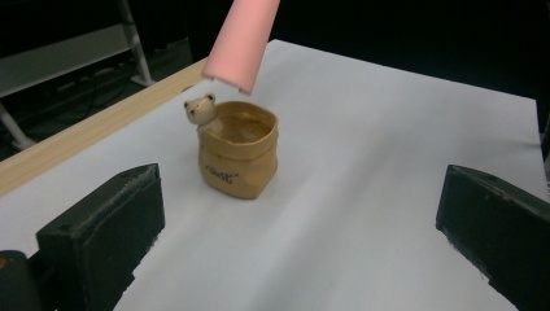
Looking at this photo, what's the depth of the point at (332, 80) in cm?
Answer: Along the camera's viewing axis, the point at (332, 80) is 49.9 cm out.
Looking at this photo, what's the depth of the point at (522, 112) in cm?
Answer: Along the camera's viewing axis, the point at (522, 112) is 43.7 cm out.
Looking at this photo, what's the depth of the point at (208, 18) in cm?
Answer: Along the camera's viewing axis, the point at (208, 18) is 146.4 cm out.
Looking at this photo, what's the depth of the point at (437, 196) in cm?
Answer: Along the camera's viewing axis, the point at (437, 196) is 31.1 cm out.
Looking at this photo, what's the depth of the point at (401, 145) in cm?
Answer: Along the camera's viewing axis, the point at (401, 145) is 37.5 cm out.
